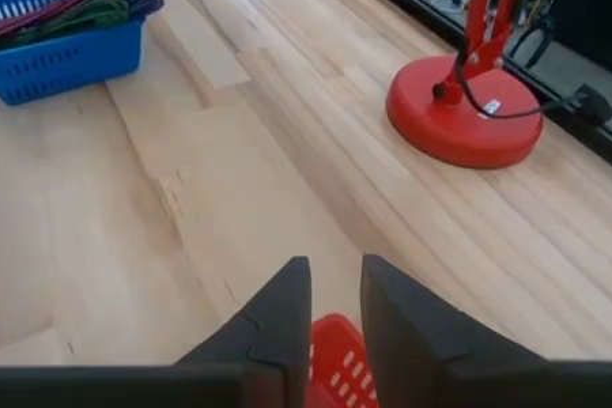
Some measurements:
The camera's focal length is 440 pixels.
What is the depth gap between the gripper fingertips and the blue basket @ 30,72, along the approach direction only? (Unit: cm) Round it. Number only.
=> 30
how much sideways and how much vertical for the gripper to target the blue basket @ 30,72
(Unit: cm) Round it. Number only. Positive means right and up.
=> -24, 2
